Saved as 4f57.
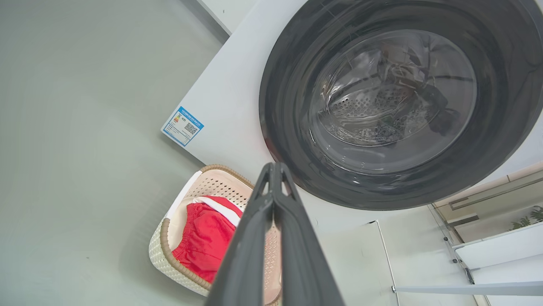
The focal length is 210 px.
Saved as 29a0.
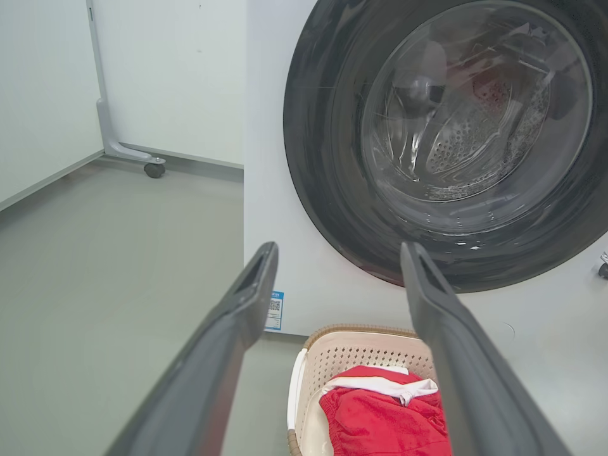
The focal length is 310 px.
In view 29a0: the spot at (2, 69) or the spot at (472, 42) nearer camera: the spot at (472, 42)
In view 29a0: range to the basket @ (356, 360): 20 inches
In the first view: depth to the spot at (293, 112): 16 inches
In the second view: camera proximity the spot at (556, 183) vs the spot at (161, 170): the spot at (556, 183)
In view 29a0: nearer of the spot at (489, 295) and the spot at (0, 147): the spot at (489, 295)
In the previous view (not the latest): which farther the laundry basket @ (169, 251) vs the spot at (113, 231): the spot at (113, 231)
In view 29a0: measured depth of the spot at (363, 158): 17 inches
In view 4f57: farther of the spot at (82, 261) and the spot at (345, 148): the spot at (345, 148)
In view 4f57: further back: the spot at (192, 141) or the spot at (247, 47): the spot at (192, 141)
